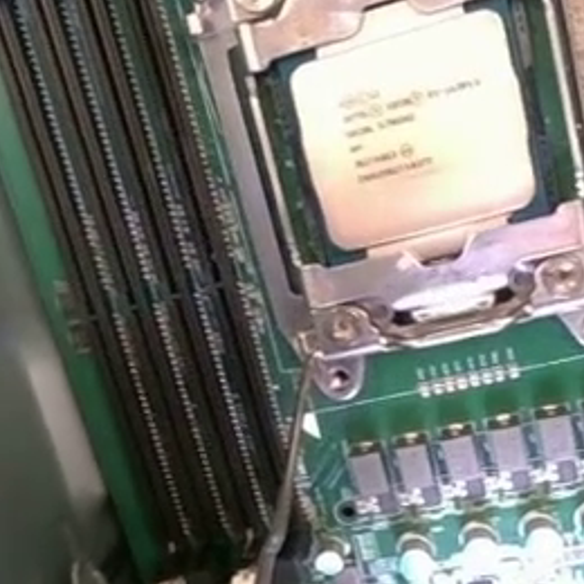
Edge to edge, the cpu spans 4.3 cm.
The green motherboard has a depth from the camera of 18.9 cm.
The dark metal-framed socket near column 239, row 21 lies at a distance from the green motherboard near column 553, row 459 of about 11.1 cm.
